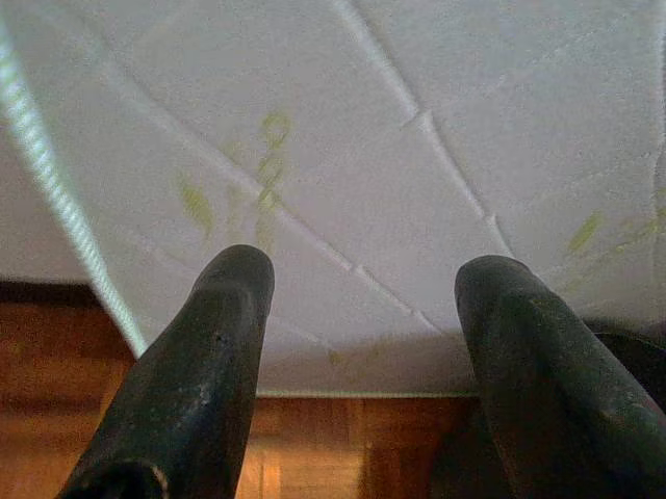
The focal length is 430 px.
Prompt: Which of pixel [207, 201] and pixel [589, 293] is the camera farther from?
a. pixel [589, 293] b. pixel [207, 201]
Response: a. pixel [589, 293]

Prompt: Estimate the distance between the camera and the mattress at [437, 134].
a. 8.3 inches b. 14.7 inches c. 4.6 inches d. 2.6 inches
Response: a. 8.3 inches

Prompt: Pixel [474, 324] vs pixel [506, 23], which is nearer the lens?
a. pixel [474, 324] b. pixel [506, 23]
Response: a. pixel [474, 324]

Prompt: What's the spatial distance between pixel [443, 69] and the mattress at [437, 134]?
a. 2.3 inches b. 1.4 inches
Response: b. 1.4 inches

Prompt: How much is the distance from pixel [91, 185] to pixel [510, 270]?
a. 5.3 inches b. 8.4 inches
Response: b. 8.4 inches

